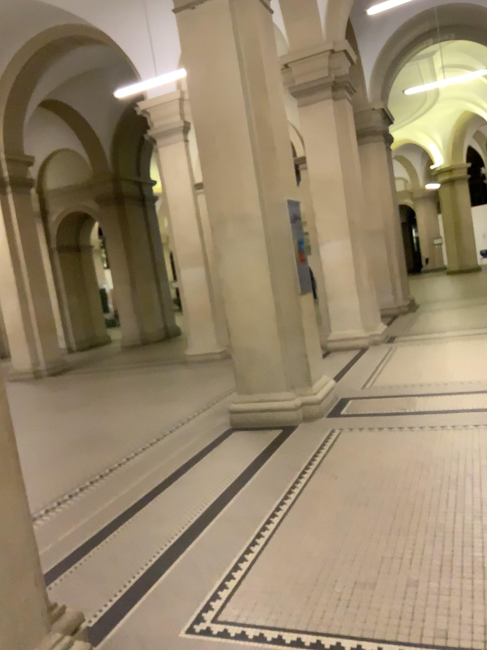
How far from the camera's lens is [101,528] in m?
3.41

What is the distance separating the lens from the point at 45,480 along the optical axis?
452cm

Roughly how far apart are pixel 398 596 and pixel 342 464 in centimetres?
156

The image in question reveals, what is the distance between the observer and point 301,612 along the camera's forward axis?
7.44ft

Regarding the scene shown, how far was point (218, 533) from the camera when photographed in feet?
10.2

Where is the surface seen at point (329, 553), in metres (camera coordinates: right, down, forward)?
(0.43, 1.17, 2.70)

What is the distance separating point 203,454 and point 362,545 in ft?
6.96

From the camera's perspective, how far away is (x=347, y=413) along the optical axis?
4.98 meters

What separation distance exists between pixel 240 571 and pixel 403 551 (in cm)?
79

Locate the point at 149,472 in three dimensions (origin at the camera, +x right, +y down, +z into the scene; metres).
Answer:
(-0.75, 1.25, 4.41)

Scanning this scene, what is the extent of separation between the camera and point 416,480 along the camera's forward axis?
3400 mm

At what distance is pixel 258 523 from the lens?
10.3ft

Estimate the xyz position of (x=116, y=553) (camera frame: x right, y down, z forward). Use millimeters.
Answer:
(-701, 1313, 3039)

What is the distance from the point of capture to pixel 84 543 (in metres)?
3.20

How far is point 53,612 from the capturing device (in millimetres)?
2105
